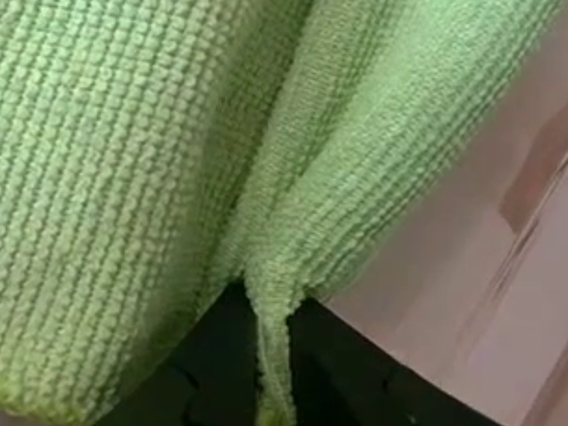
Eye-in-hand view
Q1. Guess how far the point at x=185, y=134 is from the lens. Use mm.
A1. 90 millimeters.

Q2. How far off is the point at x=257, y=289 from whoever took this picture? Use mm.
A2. 97 millimeters.

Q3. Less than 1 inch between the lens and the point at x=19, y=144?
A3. No.

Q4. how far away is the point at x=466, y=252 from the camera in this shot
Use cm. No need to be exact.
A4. 13 centimeters.

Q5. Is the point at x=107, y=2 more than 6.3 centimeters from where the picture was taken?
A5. Yes.

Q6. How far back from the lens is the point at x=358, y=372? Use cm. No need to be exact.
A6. 7 centimeters.

